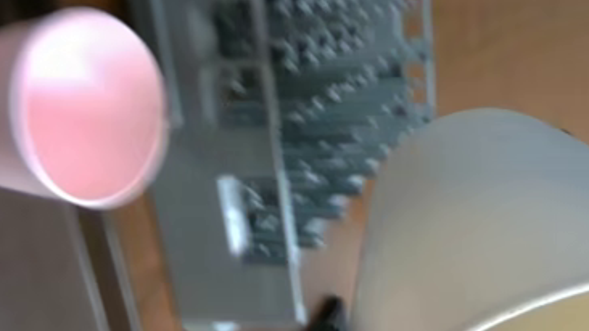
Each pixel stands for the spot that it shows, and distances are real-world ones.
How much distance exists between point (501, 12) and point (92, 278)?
0.709 m

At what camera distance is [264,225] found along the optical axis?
34.7cm

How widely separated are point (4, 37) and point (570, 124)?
2.636 feet

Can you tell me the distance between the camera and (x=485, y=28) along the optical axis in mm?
804

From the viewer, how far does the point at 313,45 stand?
0.558 m

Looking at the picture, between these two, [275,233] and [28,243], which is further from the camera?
[275,233]

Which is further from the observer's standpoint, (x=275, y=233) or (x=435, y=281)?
(x=275, y=233)

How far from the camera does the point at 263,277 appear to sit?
0.358 meters

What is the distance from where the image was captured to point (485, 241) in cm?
7.0

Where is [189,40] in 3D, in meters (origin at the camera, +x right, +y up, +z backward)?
(-0.062, 0.075, -0.319)

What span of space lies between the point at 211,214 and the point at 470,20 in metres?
0.624

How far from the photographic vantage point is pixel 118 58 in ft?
0.751

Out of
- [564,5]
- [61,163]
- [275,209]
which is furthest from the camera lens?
[564,5]

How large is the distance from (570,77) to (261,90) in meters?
0.645

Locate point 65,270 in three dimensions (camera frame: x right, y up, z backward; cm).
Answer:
(-12.8, -5.9, -30.6)

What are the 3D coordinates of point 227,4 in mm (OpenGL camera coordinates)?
(-38, 93, -305)

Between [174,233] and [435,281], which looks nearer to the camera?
[435,281]

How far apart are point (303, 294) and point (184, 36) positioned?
14.92 inches

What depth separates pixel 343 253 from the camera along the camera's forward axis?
0.726 m

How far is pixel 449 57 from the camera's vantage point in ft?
2.769

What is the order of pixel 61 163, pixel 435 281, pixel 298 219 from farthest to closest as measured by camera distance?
pixel 298 219, pixel 61 163, pixel 435 281

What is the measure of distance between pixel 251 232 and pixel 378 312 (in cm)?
28.3

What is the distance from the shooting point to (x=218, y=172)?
1.123 ft
